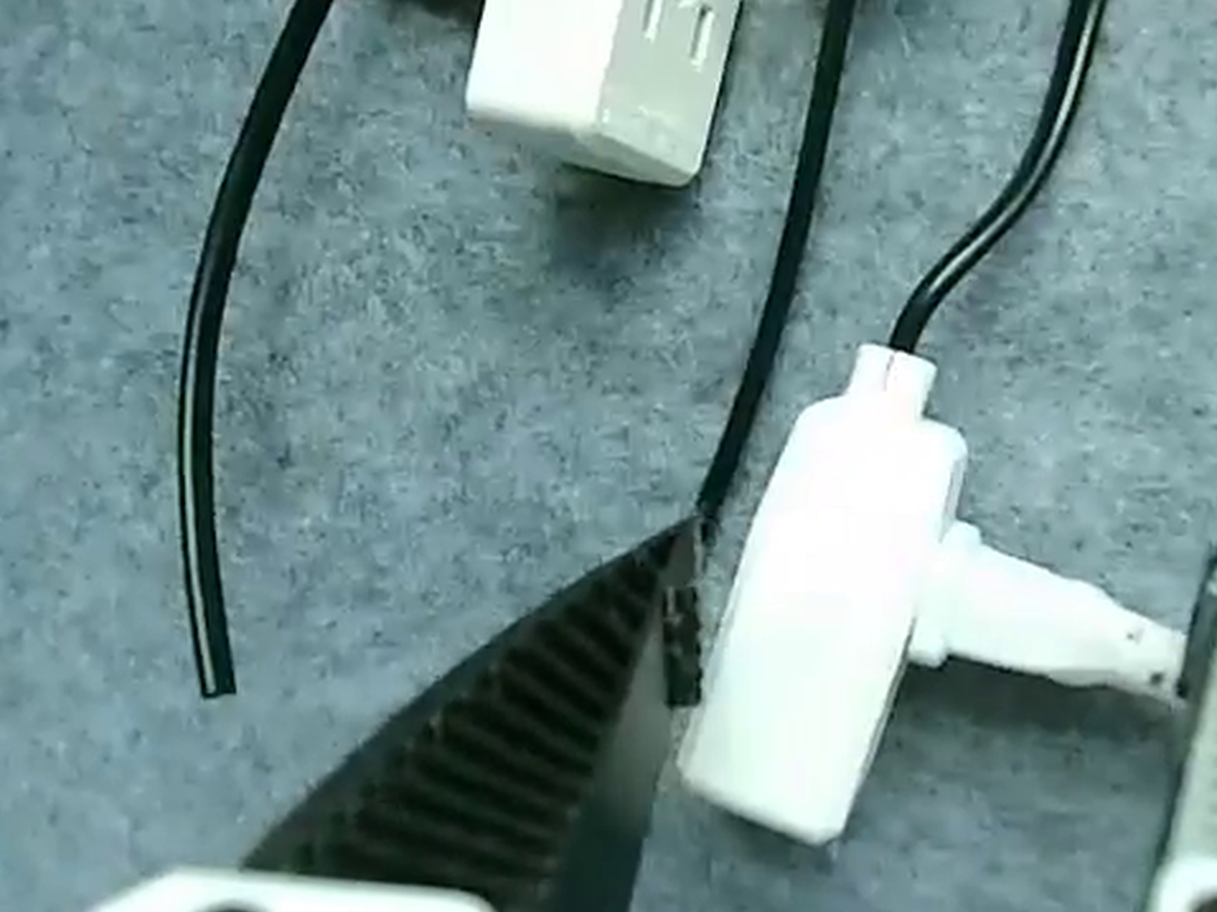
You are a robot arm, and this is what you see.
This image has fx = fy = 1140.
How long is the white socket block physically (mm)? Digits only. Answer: 56
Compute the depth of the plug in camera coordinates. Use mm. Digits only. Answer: 129
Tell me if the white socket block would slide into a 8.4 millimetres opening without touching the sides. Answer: no
